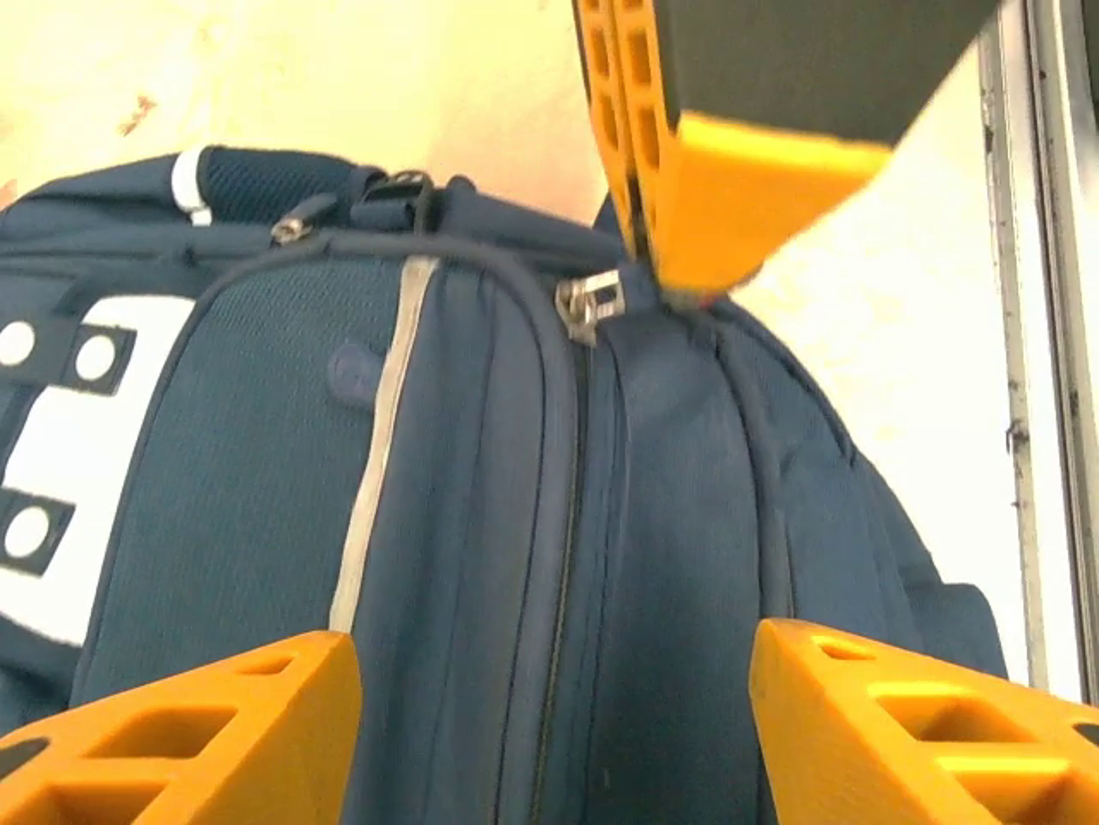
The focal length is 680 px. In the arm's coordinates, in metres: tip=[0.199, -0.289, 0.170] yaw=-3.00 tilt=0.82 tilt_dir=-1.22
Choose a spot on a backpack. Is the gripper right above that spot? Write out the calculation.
Backpack: pixel (433, 356)
Where the gripper would land: (598, 659)
Offset right in the picture ~ -0.034 m
Offset up in the picture ~ 0.062 m
Picture right, in the arm's axes = (cos(yaw), sin(yaw)) = (cos(-3.00), sin(-3.00)) = (-0.990, -0.141)
Picture up, in the arm's axes = (-sin(yaw), cos(yaw)) = (0.141, -0.990)
Move = offset right * picture right + offset up * picture up = -0.034 * (-0.990, -0.141) + 0.062 * (0.141, -0.990) = (0.042, -0.057) m
Target = tip + move = (0.199, -0.289) + (0.042, -0.057) = (0.241, -0.346) m
Length of the move = sqrt(0.042**2 + (-0.057)**2) = 0.071 m
Lined up (within 0.02 m)? 0.071 >= 0.02, so no
